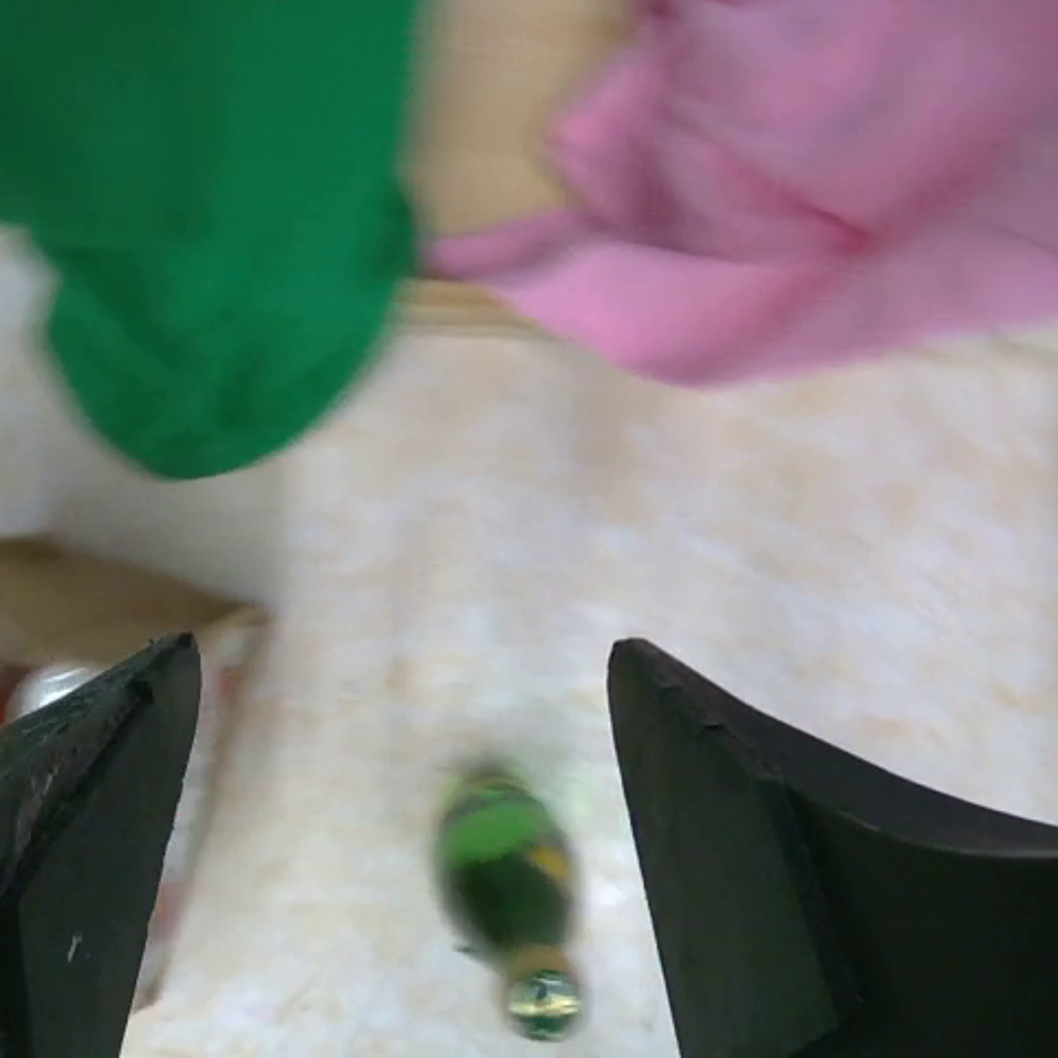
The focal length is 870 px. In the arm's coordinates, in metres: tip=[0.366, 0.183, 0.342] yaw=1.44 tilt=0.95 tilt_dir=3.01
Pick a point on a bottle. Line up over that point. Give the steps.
Bottle: pixel (505, 884)
Going straight down, the gripper lands at: (405, 620)
Offset right in the image: about 0.042 m
Offset up in the image: about -0.105 m
Image right, in the arm's axes = (cos(yaw), sin(yaw)) = (cos(1.44), sin(1.44)) = (0.130, 0.991)
Image up, in the arm's axes = (-sin(yaw), cos(yaw)) = (-0.991, 0.130)
Move = offset right * image right + offset up * image up = 0.042 * (0.130, 0.991) + (-0.105) * (-0.991, 0.130) = (0.110, 0.028) m
New position = tip + move = (0.366, 0.183) + (0.110, 0.028) = (0.476, 0.211) m
Length of the move = sqrt(0.110^2 + 0.028^2) = 0.114 m
Lined up to begin with (within 0.02 m)? 0.114 >= 0.02, so no
